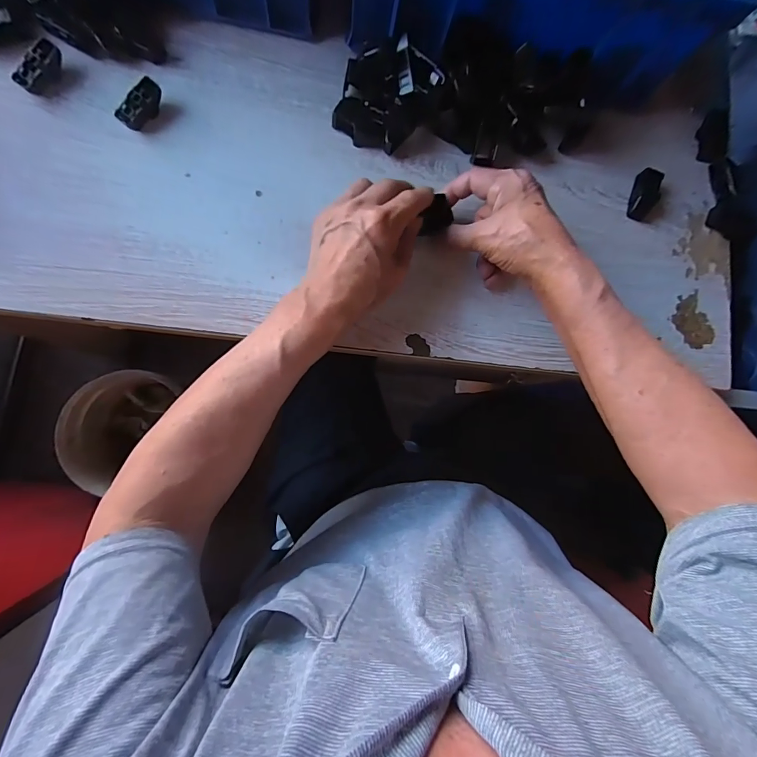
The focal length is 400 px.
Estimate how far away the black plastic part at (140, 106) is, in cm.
37.0
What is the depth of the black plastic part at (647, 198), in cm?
43.1
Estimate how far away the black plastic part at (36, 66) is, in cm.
35.8
